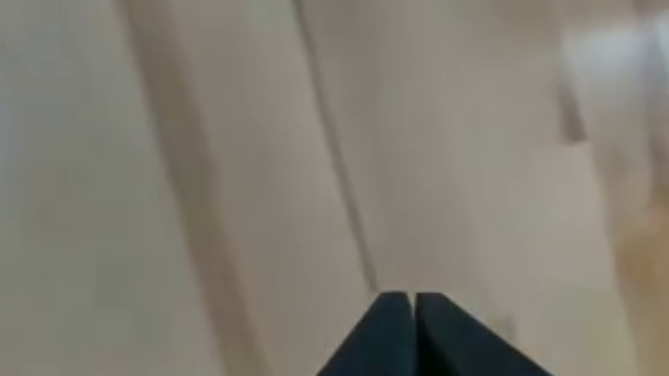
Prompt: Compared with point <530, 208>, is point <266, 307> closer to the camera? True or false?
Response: True

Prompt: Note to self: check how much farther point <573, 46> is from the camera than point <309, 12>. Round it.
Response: 4 centimetres

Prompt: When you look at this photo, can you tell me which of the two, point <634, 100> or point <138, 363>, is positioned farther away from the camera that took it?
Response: Point <634, 100>

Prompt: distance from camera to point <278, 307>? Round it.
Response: 19 centimetres

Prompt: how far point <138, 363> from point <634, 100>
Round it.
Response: 18 centimetres

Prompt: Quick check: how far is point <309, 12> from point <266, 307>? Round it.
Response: 8 centimetres

